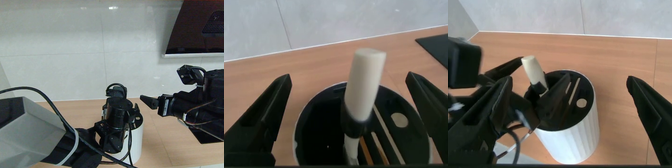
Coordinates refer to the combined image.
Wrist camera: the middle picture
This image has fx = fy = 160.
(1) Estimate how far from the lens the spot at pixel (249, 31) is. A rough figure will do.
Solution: Looks like 56 cm.
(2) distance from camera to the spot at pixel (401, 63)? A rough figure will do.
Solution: 53 cm from the camera.
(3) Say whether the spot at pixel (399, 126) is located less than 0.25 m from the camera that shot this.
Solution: Yes
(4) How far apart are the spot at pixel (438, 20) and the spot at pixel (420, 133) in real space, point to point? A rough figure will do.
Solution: The distance is about 75 cm.
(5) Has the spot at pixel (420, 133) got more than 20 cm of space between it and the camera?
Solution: No
